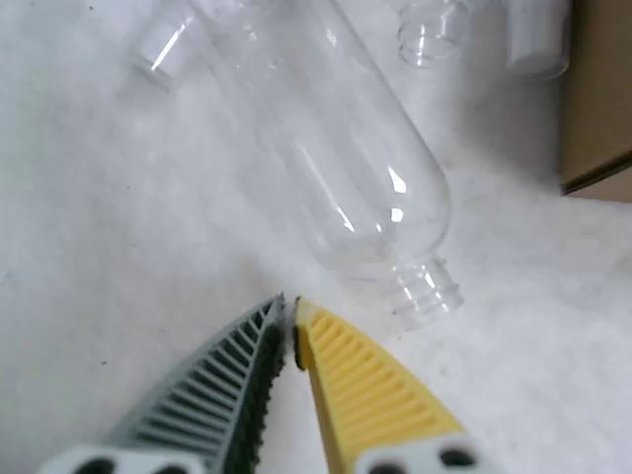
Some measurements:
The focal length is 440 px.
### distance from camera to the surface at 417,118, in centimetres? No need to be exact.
15 cm.

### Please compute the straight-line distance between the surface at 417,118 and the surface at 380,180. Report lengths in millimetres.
25 mm.

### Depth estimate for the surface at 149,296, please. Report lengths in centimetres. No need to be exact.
15 cm.

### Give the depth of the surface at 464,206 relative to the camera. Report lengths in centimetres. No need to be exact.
14 cm.

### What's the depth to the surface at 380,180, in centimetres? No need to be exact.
15 cm.

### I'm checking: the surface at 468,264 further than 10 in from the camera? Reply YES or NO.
NO.

